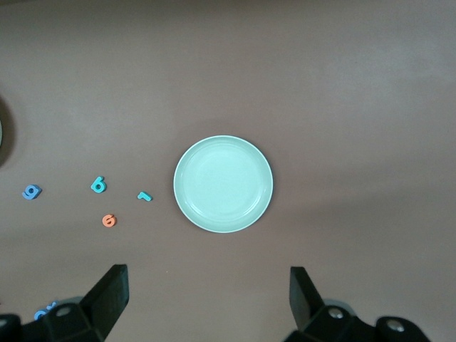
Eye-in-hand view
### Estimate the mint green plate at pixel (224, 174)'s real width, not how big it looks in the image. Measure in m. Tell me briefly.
For the mint green plate at pixel (224, 174), the width is 0.198 m.

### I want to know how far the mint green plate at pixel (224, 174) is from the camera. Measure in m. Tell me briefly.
The distance from the camera to the mint green plate at pixel (224, 174) is 0.573 m.

